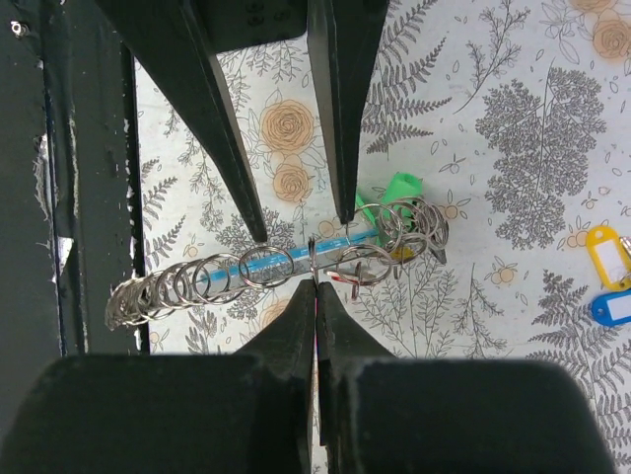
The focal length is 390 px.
Operator: I need to know which of the yellow tag near (606, 255) and the green tag near (399, 188) is closer to the gripper fingertips. Answer in a sentence.
Robot: If you compare the yellow tag near (606, 255) and the green tag near (399, 188), the one nearest the gripper jaws is the green tag.
